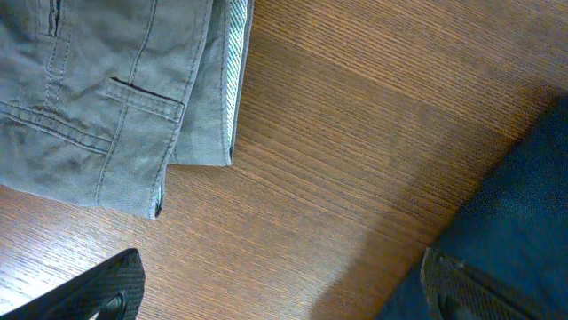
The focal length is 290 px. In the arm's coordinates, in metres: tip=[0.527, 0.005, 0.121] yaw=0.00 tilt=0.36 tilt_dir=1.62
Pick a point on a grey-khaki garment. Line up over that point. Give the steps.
Grey-khaki garment: at (121, 68)
Where the gripper would land: (286, 188)
Offset right in the image: about -0.099 m
Offset up in the image: about 0.080 m
Image right, in the arm's axes = (cos(yaw), sin(yaw)) = (cos(0.00), sin(0.00)) = (1.000, 0.000)
Image up, in the arm's axes = (-sin(yaw), cos(yaw)) = (0.000, 1.000)
Move = offset right * image right + offset up * image up = -0.099 * (1.000, 0.000) + 0.080 * (0.000, 1.000) = (-0.099, 0.080) m
Goal = tip + move = (0.527, 0.005) + (-0.099, 0.080) = (0.428, 0.085) m
Distance to move = sqrt((-0.099)^2 + 0.080^2) = 0.127 m
Already lined up (within 0.02 m)? 0.127 >= 0.02, so no
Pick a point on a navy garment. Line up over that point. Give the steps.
Navy garment: at (506, 235)
Where the gripper would land: (286, 188)
Offset right in the image: about 0.157 m
Offset up in the image: about -0.028 m
Image right, in the arm's axes = (cos(yaw), sin(yaw)) = (cos(0.00), sin(0.00)) = (1.000, 0.000)
Image up, in the arm's axes = (-sin(yaw), cos(yaw)) = (0.000, 1.000)
Move = offset right * image right + offset up * image up = 0.157 * (1.000, 0.000) + (-0.028) * (0.000, 1.000) = (0.157, -0.028) m
Goal = tip + move = (0.527, 0.005) + (0.157, -0.028) = (0.684, -0.023) m
Distance to move = sqrt(0.157^2 + (-0.028)^2) = 0.159 m
Already lined up (within 0.02 m)? 0.159 >= 0.02, so no
